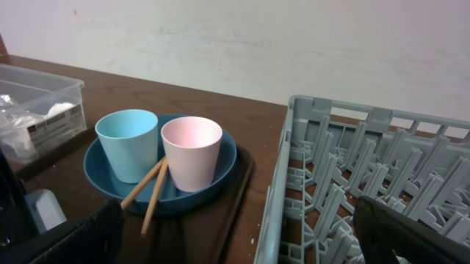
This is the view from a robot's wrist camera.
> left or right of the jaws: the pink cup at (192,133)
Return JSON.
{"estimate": "left"}
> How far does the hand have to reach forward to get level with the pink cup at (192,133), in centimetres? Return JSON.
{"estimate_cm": 22.4}
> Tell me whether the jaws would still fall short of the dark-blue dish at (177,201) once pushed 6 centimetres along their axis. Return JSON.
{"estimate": true}
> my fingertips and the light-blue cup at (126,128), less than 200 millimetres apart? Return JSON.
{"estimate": false}
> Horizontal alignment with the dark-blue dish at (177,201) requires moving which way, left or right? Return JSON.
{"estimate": "left"}
